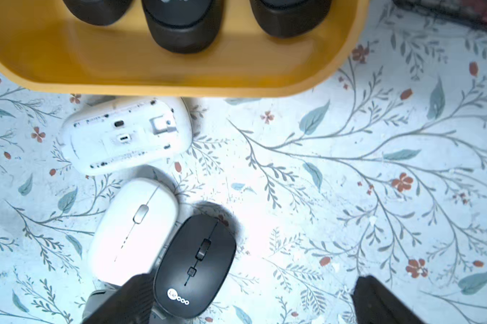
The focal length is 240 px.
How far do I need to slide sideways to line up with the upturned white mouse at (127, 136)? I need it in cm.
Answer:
left by 10.7
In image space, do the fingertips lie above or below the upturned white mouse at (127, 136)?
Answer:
below
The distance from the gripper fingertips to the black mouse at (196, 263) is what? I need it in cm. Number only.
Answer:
13.5
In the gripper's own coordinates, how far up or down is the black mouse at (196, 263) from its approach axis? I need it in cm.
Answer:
down by 9.0
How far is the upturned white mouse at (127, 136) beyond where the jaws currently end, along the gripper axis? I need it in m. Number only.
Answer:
0.121
